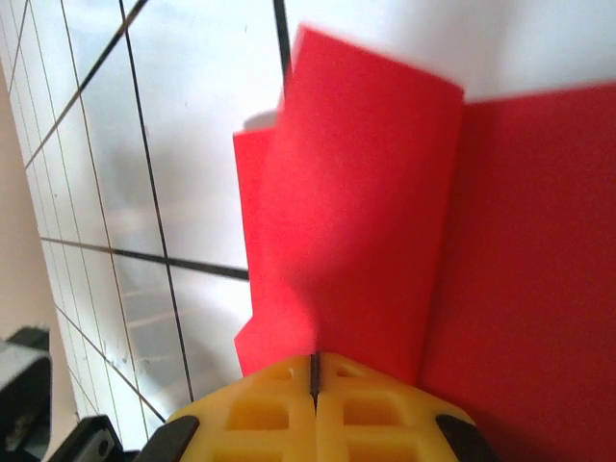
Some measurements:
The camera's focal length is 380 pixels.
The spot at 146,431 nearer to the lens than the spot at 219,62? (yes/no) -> No
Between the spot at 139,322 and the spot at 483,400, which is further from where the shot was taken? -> spot at 139,322
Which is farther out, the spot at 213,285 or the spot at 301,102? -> spot at 213,285
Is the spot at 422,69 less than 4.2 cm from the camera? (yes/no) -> No
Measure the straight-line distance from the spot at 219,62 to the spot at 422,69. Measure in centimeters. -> 6.7
